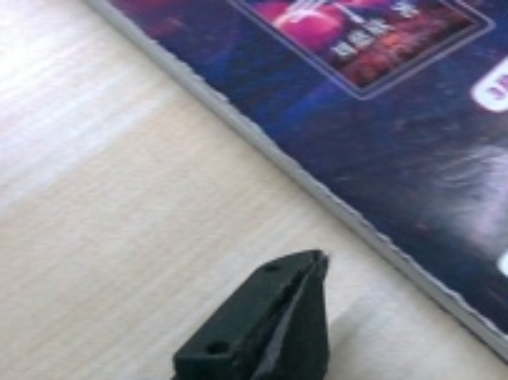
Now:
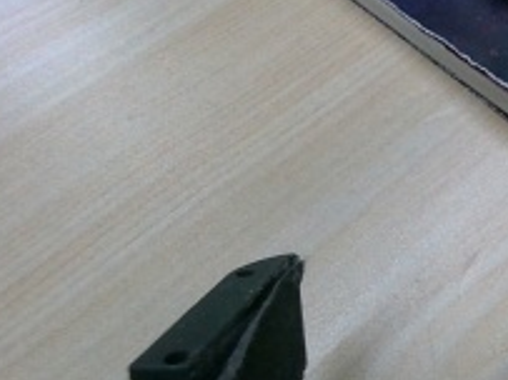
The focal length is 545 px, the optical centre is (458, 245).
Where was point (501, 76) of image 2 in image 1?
[430, 266]
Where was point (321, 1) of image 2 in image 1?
[213, 146]
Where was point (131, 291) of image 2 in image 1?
out of view
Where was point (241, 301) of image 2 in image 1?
on the gripper
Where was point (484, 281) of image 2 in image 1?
out of view
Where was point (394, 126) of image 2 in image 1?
hidden
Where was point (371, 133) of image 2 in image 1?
hidden
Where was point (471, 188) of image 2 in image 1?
out of view
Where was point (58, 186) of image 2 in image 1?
out of view
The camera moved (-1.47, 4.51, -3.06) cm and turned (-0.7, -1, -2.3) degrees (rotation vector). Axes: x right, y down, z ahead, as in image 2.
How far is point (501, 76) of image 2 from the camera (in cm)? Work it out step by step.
Match in image 1: (430, 266)
Lens distortion: small
Without the rotation = (430, 266) rotated by (0.7, 1, 2.3) degrees = (439, 258)
Parallax in y = 258 - 76 = 182 px
Pixels from centre = 258 - 245 = 13 px
Depth = (focal length * move down - pixels from centre * move ahead) / parallax = (545 * 4.51 - 13 * (-3.06)) / 182 = (2457.95 - (-39.78)) / 182 = 2497.73 / 182 = 13.7 cm
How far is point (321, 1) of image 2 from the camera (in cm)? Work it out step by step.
Match in image 1: (213, 146)
Lens distortion: small
Without the rotation = (213, 146) rotated by (0.7, 1, 2.3) degrees = (228, 130)
Parallax in y = 130 - 1 = 129 px
Pixels from centre = 130 - 245 = -115 px
Depth = (focal length * move down - pixels from centre * move ahead) / parallax = (545 * 4.51 - (-115) * (-3.06)) / 129 = (2457.95 - 351.9) / 129 = 2106.05 / 129 = 16.3 cm
